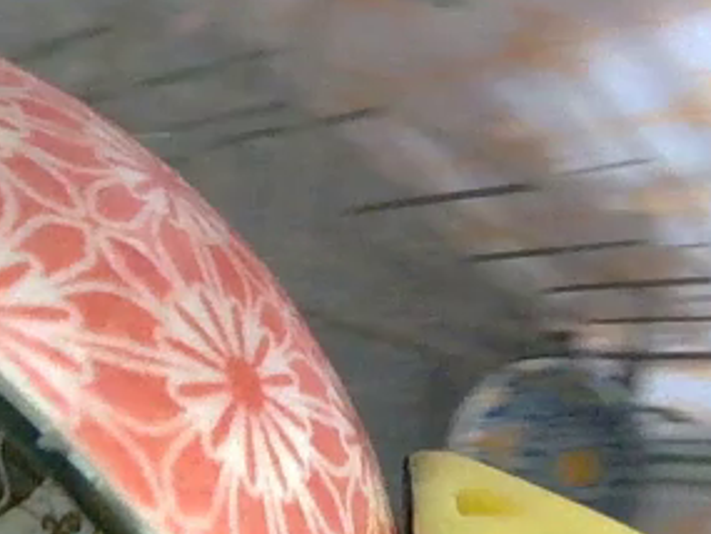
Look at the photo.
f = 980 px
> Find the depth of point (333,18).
~52.7 cm
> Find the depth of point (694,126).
~51.2 cm
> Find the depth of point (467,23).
~49.8 cm
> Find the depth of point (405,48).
~53.0 cm
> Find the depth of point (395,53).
~53.7 cm
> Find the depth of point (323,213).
~59.2 cm
